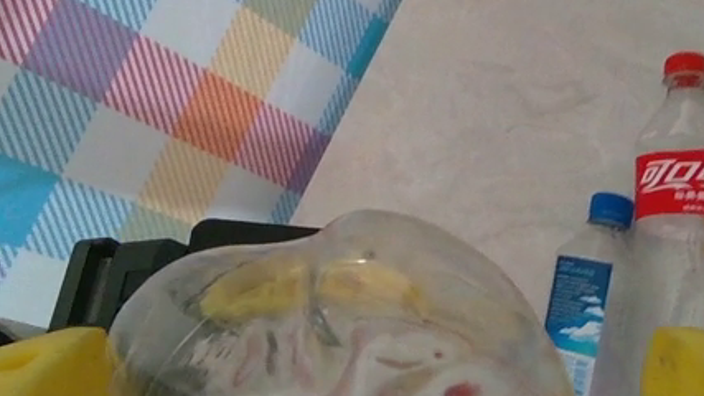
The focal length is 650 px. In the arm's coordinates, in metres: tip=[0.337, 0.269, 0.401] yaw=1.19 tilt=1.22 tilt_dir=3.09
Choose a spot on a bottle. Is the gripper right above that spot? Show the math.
Bottle: pixel (586, 317)
Spot straight below the gripper: below the image
Gap right in the image ≈ -0.113 m
Gap up in the image ≈ 0.120 m
Image right, in the arm's axes = (cos(yaw), sin(yaw)) = (cos(1.19), sin(1.19)) = (0.372, 0.928)
Image up, in the arm's axes = (-sin(yaw), cos(yaw)) = (-0.928, 0.372)
Move = gap right * image right + gap up * image up = -0.113 * (0.372, 0.928) + 0.120 * (-0.928, 0.372) = (-0.153, -0.060) m
Goal = tip + move = (0.337, 0.269) + (-0.153, -0.060) = (0.184, 0.209) m
Distance to move = sqrt((-0.153)^2 + (-0.060)^2) = 0.164 m
Lined up (within 0.02 m)? 0.164 >= 0.02, so no
